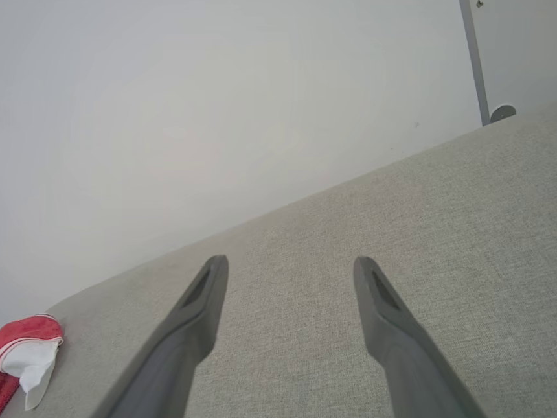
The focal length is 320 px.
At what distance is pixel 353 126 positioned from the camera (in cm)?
55.6

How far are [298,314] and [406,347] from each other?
198 millimetres

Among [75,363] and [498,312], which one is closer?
[498,312]

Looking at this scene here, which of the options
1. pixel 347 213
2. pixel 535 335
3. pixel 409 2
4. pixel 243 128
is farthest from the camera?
pixel 243 128

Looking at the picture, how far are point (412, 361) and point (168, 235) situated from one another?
708 mm

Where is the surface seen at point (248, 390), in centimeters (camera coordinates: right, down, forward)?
(-2.2, 13.3, 23.4)

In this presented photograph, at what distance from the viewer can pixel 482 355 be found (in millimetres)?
176

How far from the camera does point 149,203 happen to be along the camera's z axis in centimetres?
68.0

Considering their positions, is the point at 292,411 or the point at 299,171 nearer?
the point at 292,411

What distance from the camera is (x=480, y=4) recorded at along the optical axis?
0.501 m

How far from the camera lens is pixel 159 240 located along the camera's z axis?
0.730m

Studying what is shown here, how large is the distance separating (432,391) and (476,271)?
18.6 centimetres

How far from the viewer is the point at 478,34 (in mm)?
518

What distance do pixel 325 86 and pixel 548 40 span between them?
38.6 centimetres

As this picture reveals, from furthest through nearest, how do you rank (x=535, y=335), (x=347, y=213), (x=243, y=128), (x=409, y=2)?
(x=243, y=128) > (x=409, y=2) > (x=347, y=213) > (x=535, y=335)

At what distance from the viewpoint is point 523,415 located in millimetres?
149

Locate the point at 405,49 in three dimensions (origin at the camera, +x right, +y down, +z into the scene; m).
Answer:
(0.196, -0.246, 0.487)

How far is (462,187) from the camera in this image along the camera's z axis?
0.289 m

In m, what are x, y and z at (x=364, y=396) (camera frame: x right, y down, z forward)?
(0.052, 0.113, 0.192)

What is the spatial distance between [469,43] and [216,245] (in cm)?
49.3

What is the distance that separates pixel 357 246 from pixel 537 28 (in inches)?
21.05

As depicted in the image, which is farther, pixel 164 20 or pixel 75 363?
pixel 164 20

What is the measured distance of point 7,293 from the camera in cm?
87.8
